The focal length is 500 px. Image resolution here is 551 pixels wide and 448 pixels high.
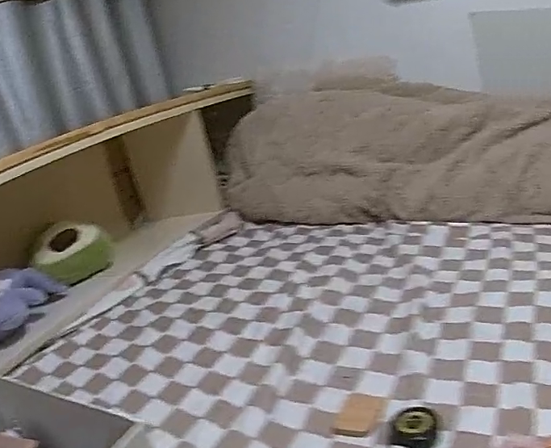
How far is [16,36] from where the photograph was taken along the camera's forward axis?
40.56 inches

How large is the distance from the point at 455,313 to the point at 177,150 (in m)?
0.774

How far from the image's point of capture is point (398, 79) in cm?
116.4

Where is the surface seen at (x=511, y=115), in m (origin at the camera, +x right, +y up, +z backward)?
(0.465, 0.241, -0.916)

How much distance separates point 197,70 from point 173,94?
0.116m

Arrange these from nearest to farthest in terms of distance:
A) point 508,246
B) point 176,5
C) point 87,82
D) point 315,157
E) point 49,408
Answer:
point 49,408
point 508,246
point 315,157
point 87,82
point 176,5

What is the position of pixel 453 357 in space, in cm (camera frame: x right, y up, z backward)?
(20.1, -14.2, -51.9)

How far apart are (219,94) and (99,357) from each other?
72.3 centimetres

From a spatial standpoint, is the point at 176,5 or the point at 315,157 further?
the point at 176,5

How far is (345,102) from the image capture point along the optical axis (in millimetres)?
1032

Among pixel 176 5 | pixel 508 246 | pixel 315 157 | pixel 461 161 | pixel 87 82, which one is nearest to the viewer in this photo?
pixel 508 246

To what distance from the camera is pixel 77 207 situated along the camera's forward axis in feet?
3.624

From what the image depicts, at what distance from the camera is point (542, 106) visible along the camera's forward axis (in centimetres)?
90.2

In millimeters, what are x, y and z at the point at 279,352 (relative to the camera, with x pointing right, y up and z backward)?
(5, -157, -599)

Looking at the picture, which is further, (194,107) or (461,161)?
(194,107)

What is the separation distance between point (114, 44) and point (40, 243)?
63.4cm

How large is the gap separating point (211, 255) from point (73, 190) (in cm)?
39.8

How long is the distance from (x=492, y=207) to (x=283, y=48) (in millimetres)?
734

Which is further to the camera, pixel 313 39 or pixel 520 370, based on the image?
pixel 313 39

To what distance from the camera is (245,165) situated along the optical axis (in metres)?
1.120

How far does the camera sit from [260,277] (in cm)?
82.5

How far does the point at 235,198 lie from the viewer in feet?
3.654

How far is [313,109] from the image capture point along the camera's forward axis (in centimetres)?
105.6
